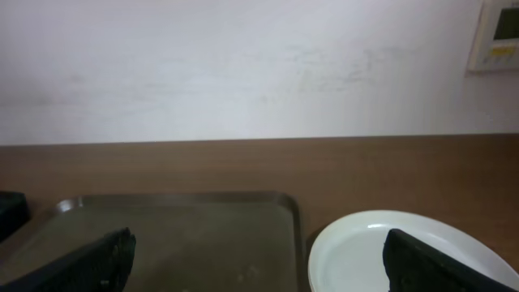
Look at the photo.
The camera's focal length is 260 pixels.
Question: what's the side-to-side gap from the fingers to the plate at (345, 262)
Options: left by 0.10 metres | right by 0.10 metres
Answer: right by 0.10 metres

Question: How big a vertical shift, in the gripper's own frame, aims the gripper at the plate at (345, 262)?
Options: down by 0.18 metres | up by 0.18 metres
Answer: down by 0.18 metres

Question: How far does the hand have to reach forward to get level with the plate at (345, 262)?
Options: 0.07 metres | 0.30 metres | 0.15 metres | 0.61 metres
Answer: 0.15 metres

